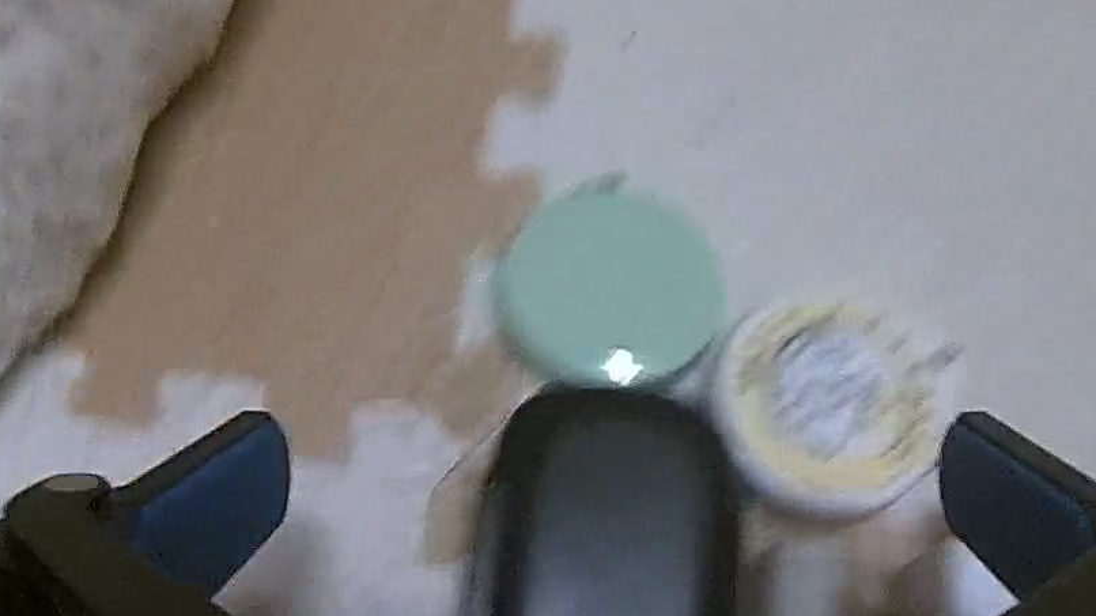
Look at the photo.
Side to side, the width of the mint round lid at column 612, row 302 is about 5 cm.
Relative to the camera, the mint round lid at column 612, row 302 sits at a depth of 22 cm.
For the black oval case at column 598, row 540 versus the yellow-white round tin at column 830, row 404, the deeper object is the yellow-white round tin.
